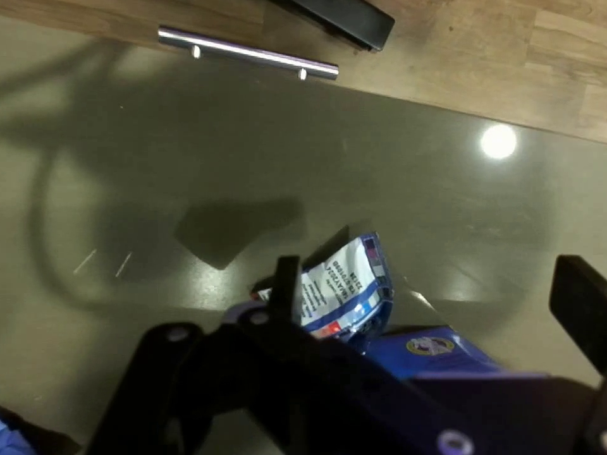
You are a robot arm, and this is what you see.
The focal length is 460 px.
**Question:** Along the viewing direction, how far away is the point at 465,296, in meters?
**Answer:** 0.269 meters

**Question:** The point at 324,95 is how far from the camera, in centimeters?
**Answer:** 23.0 centimeters

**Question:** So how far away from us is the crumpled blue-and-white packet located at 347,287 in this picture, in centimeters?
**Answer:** 24.5 centimeters

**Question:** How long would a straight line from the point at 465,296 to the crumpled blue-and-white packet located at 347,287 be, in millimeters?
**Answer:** 77 millimeters

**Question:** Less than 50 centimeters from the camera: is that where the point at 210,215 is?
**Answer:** Yes

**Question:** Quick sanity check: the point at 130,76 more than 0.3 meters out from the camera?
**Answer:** No

